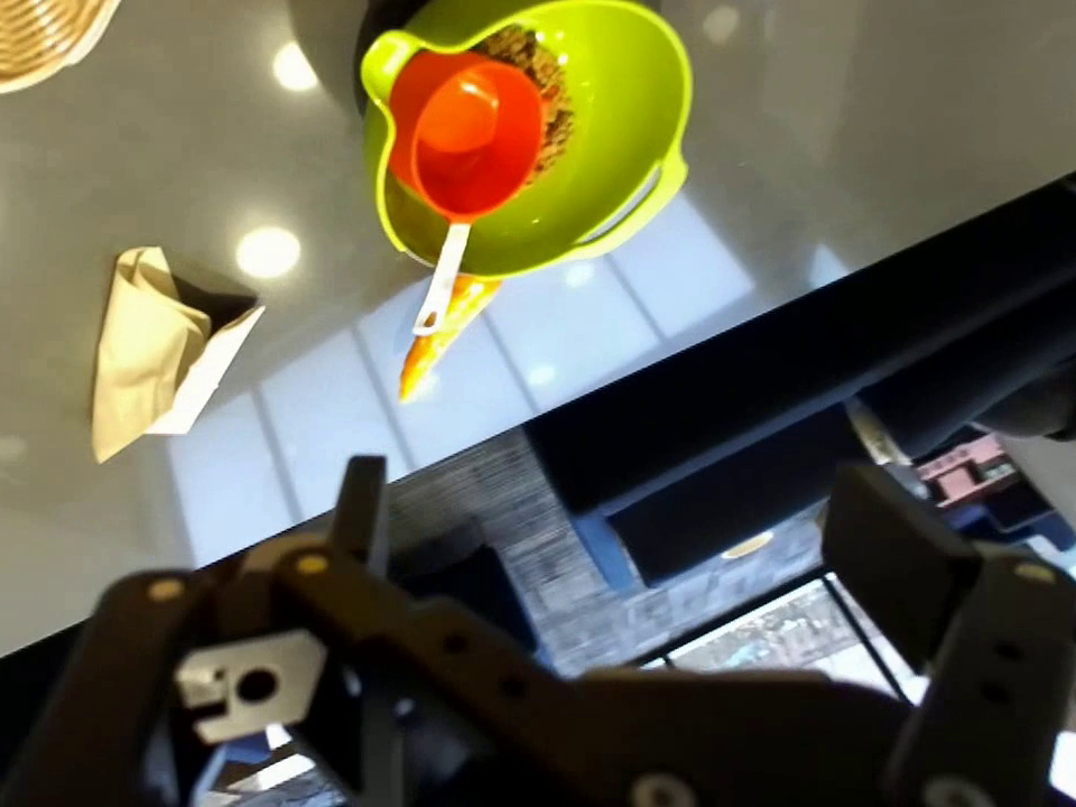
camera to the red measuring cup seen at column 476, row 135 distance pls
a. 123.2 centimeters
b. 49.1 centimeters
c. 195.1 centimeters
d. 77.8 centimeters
b. 49.1 centimeters

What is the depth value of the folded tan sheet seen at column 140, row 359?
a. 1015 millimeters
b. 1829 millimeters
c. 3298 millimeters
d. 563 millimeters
d. 563 millimeters

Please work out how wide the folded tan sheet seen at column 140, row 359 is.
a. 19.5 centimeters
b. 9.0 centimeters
b. 9.0 centimeters

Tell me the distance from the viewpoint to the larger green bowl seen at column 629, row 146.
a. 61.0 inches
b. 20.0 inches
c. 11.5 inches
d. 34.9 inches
b. 20.0 inches

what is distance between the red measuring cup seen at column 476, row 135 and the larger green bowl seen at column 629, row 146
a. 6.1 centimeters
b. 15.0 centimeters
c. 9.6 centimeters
c. 9.6 centimeters

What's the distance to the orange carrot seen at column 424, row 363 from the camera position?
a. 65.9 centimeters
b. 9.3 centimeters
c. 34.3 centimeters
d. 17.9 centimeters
a. 65.9 centimeters

